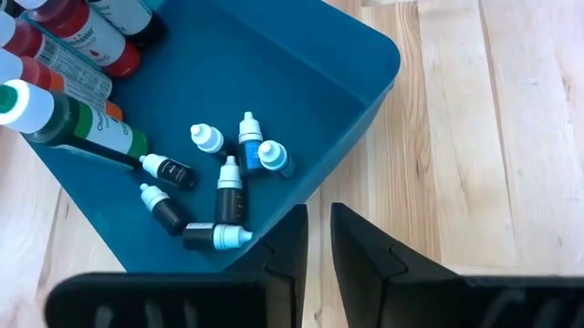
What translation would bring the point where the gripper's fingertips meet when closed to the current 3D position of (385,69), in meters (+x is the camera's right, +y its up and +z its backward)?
(0.044, 0.077, -0.065)

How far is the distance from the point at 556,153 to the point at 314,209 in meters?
0.161

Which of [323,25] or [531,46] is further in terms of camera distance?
[531,46]

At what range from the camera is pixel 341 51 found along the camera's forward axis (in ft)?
0.635

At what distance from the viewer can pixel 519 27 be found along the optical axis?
8.42 inches

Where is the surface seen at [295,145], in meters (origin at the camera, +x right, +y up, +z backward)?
(0.001, 0.016, -0.225)

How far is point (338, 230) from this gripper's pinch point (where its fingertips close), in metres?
0.020

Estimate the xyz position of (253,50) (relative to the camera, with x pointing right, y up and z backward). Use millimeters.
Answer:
(-35, 100, -254)

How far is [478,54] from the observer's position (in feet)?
0.706

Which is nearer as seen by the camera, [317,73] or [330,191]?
[330,191]

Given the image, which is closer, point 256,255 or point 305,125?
point 256,255

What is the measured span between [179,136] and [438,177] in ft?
0.663

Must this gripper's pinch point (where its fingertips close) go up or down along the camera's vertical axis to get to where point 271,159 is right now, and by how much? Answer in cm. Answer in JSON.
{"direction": "up", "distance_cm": 2.3}

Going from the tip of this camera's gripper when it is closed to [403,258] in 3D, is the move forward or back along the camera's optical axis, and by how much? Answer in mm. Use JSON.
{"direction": "back", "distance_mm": 44}

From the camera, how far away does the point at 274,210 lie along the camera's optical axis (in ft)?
0.706

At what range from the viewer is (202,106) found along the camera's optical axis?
9.84 inches

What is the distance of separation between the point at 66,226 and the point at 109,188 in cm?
7.5

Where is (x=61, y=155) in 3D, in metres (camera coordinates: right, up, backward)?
(-0.162, 0.008, -0.204)

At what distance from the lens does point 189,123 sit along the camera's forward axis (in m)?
0.248

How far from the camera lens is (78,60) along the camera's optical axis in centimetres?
23.8

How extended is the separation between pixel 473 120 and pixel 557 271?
0.104 meters

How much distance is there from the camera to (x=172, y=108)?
0.836 ft

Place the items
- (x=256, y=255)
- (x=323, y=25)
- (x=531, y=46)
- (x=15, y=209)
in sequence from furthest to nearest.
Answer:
(x=15, y=209) → (x=531, y=46) → (x=323, y=25) → (x=256, y=255)

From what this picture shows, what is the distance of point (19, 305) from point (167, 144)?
0.177 metres

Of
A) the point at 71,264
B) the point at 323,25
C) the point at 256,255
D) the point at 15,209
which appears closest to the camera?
the point at 256,255

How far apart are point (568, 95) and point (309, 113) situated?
0.175 meters

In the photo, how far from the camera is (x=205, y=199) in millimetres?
228
